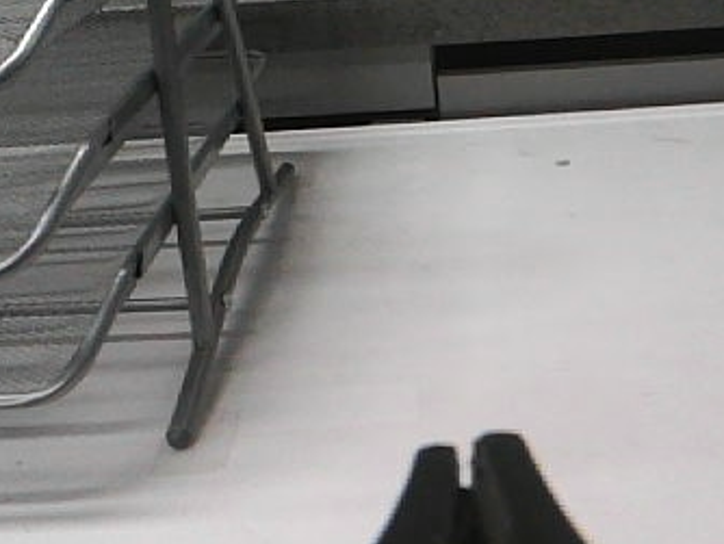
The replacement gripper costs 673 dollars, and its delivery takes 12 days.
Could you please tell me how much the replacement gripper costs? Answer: 673 dollars
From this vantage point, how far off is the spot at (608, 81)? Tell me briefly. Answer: About 0.729 m.
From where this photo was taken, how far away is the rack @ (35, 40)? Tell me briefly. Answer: About 0.379 m from the camera.
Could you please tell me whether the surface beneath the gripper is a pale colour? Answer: Yes, the surface is a pale, whitish colour.
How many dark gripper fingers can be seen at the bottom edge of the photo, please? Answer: There are two dark gripper fingers.
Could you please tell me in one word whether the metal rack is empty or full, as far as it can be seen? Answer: Empty
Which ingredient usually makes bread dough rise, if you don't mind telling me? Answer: Yeast
